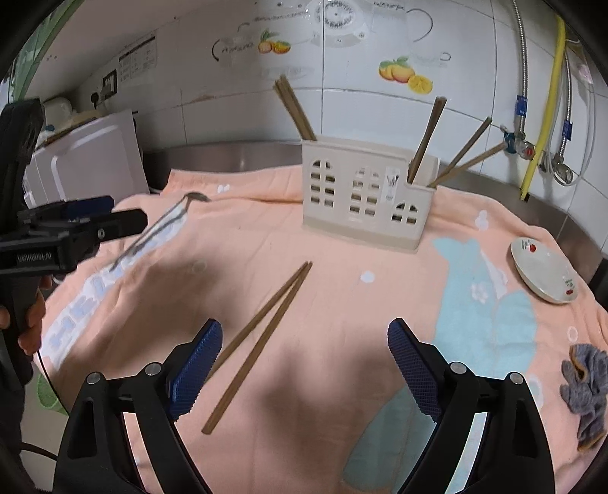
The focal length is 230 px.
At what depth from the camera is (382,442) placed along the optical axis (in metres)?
0.140

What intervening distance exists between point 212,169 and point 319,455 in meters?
0.533

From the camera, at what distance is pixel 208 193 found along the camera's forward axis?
48.7 cm

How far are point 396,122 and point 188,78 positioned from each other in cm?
45.2

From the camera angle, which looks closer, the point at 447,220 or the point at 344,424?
the point at 344,424

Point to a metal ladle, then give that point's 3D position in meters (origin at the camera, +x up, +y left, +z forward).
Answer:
(197,196), at (0.120, 0.206, 0.413)

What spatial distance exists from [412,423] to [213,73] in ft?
2.079

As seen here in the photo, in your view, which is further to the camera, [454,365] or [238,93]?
[238,93]

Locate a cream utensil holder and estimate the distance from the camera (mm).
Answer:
[365, 203], 310 mm

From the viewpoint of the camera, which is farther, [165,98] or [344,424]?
[165,98]

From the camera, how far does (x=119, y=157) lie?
14.33 inches

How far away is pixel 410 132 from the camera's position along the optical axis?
0.351m

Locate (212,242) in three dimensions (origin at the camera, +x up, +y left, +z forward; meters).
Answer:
(0.025, 0.140, 0.345)

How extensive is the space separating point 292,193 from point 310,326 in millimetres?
267

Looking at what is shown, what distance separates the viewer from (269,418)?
0.160m

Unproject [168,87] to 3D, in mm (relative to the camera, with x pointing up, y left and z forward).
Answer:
(406, 320, 376)

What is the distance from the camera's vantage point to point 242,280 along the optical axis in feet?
0.937

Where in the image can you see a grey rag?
(585, 384)

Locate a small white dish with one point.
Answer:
[543,272]

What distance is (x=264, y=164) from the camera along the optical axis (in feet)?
1.436

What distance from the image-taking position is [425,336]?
0.219 meters
